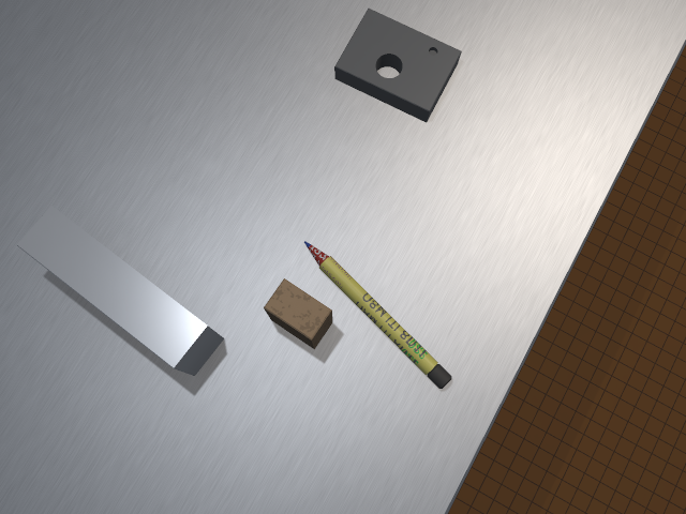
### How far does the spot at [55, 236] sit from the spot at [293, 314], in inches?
5.8

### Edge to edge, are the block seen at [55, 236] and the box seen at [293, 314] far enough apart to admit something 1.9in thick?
No

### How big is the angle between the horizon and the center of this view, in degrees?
77

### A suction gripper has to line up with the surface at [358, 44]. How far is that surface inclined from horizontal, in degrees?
0

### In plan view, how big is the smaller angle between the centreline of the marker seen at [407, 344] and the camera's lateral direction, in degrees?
46

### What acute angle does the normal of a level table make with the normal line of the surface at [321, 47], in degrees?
0

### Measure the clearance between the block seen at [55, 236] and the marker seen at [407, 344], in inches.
3.0

